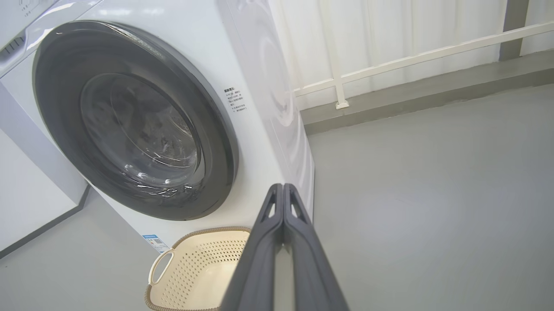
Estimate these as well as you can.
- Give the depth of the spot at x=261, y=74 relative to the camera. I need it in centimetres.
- About 46.5 centimetres.
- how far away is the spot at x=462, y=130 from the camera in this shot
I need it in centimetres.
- Its depth is about 85.8 centimetres.
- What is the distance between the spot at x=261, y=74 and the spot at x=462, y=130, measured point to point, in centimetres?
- That's roughly 89.7 centimetres.
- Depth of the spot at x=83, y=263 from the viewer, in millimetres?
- 995 millimetres.
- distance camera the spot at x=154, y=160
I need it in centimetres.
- Roughly 59.3 centimetres.
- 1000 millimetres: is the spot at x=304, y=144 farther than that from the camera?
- No
